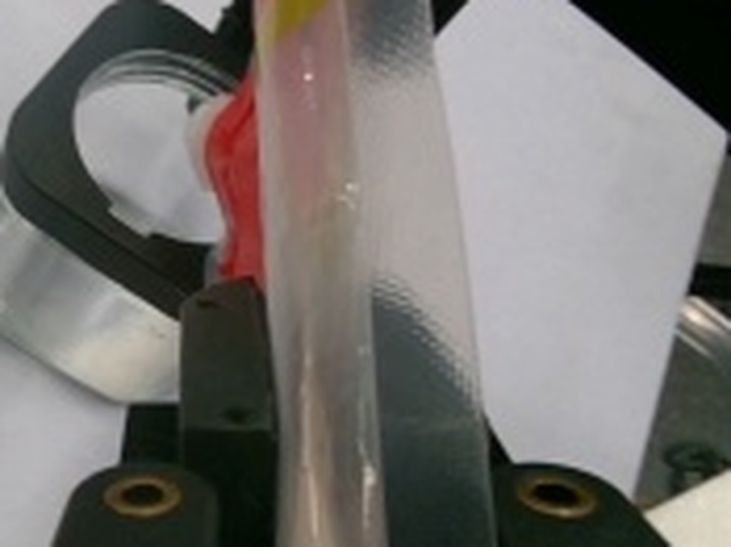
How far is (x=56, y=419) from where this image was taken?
257 millimetres

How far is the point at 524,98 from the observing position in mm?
435

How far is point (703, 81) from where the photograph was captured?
53.63 inches

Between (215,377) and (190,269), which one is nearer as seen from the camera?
(215,377)

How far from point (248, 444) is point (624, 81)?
43.0 cm

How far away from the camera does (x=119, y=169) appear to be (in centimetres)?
30.8

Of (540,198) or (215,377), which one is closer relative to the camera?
(215,377)

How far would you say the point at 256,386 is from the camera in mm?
90

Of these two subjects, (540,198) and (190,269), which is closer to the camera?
(190,269)

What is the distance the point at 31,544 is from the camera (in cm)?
23.8

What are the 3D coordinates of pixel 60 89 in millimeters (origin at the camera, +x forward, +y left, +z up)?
(212, 73, 44)

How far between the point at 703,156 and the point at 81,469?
1.161ft

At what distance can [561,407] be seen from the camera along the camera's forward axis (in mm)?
366

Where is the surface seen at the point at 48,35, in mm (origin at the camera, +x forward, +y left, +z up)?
(317, 114, 86)

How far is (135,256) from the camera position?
0.203 metres

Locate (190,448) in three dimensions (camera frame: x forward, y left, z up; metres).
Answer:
(0.083, 0.016, -0.016)

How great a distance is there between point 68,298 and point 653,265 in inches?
11.29

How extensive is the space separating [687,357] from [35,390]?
4.590 feet

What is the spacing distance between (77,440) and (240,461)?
193mm

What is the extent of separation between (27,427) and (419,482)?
0.678 feet

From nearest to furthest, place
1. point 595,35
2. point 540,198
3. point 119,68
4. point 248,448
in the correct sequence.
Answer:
point 248,448 → point 119,68 → point 540,198 → point 595,35

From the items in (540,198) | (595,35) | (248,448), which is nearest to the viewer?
(248,448)

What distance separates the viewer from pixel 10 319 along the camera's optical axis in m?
0.244
